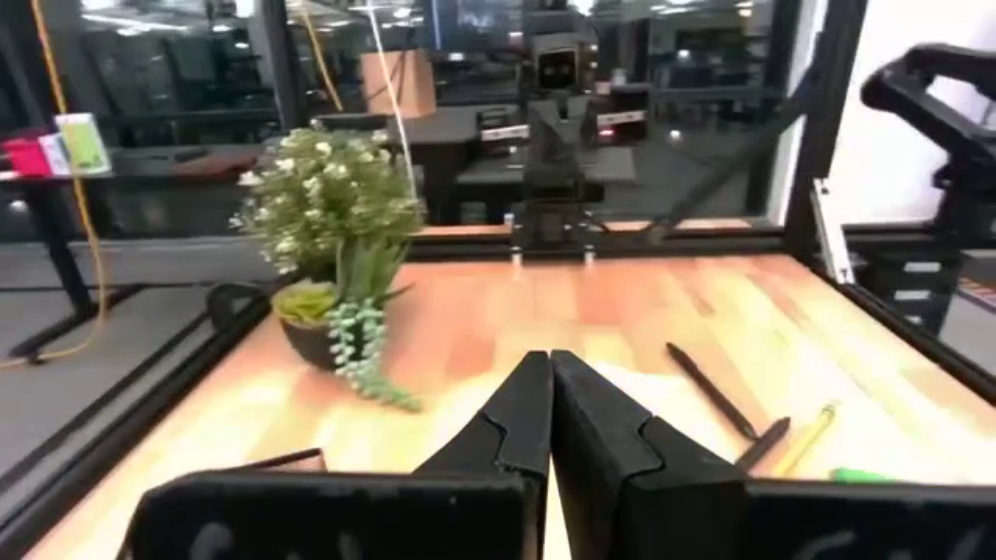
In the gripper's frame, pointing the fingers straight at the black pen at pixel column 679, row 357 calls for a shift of 6.4 inches right and 7.2 inches down.
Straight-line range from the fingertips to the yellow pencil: 14.1 inches.
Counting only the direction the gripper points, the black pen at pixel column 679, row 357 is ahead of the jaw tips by 13.8 inches.
